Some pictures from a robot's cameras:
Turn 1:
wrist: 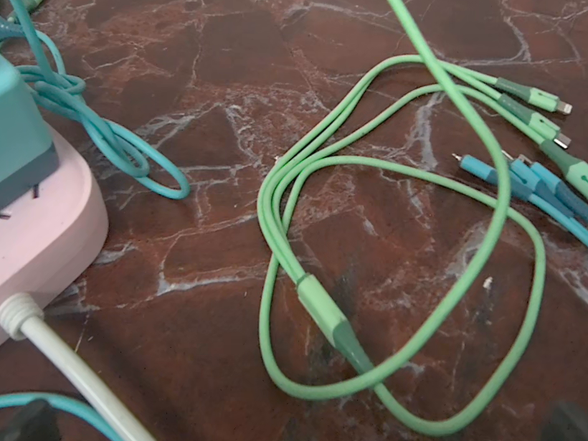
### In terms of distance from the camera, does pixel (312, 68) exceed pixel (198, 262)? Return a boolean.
True

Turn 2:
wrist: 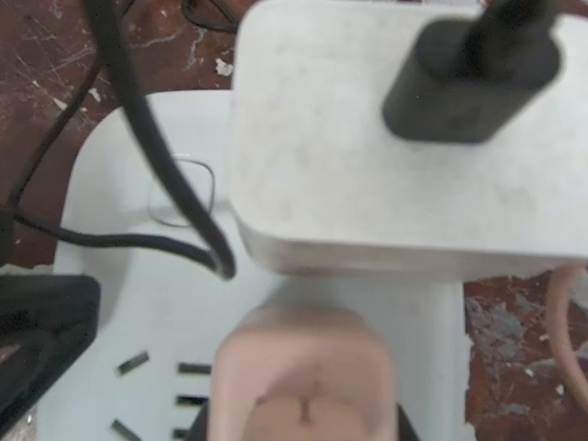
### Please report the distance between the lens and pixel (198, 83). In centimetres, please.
15.3 centimeters

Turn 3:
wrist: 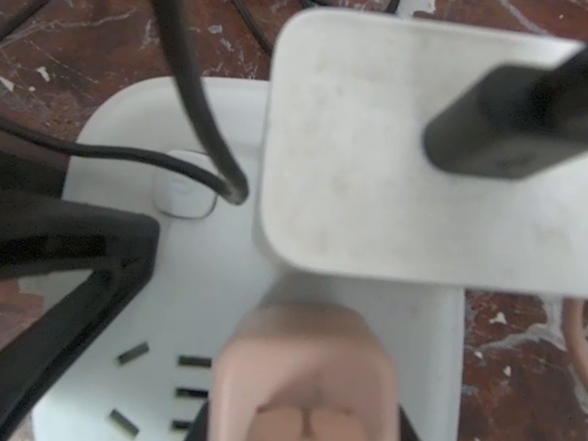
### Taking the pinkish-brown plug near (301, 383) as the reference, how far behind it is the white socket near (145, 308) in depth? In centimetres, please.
4.7 centimeters

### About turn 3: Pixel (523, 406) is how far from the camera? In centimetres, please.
15.1 centimeters

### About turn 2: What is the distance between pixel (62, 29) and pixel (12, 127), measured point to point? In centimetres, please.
3.4 centimeters

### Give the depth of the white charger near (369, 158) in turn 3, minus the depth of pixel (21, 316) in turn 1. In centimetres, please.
-10.4 centimeters

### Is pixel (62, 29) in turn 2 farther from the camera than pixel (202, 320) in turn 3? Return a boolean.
True

